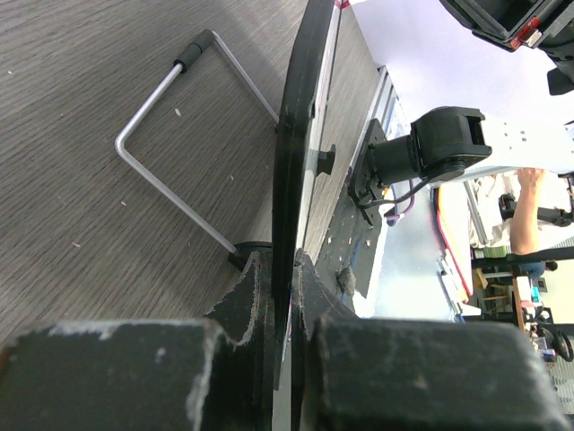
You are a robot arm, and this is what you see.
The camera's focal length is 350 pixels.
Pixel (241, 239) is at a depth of 27.0 centimetres.
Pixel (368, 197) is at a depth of 47.6 centimetres.
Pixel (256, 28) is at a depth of 34.3 centimetres.
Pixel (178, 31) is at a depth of 25.5 centimetres.
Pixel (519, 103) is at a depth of 68.4 centimetres.
